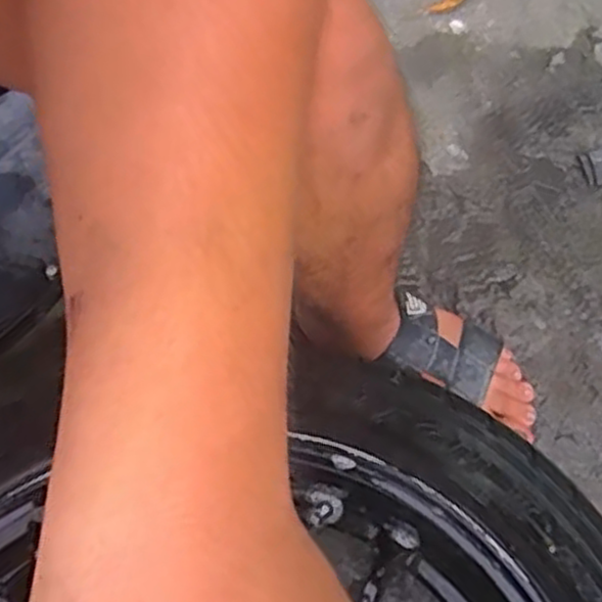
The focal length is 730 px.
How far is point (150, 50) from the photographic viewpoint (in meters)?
0.188

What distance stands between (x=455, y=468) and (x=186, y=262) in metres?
0.339

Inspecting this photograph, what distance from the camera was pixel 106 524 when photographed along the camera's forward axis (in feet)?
0.542

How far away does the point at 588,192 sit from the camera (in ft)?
2.622

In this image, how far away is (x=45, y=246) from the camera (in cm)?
74.9

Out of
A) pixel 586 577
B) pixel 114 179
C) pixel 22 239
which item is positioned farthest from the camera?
pixel 22 239

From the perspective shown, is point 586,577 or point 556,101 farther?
point 556,101

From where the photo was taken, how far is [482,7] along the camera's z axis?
3.048 ft

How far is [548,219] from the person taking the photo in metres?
0.787

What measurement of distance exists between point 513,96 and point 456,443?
555 mm

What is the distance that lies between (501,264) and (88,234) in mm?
639

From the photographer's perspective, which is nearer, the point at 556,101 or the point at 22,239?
the point at 22,239

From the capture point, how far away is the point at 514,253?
0.769m

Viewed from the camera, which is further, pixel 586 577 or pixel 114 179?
pixel 586 577

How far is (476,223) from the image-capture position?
794 mm

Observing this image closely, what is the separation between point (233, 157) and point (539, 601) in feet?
1.188

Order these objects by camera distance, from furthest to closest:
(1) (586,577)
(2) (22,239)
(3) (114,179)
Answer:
1. (2) (22,239)
2. (1) (586,577)
3. (3) (114,179)

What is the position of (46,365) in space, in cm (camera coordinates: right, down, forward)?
(-23.5, 5.4, 76.8)

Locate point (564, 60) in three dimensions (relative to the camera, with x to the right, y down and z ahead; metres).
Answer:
(0.347, -0.316, 0.885)

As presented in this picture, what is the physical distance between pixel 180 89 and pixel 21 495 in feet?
1.262

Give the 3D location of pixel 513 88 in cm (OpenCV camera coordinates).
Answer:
(27.4, -27.4, 88.2)

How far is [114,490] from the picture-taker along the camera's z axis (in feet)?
0.547

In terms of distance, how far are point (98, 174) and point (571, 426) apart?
61.2 centimetres
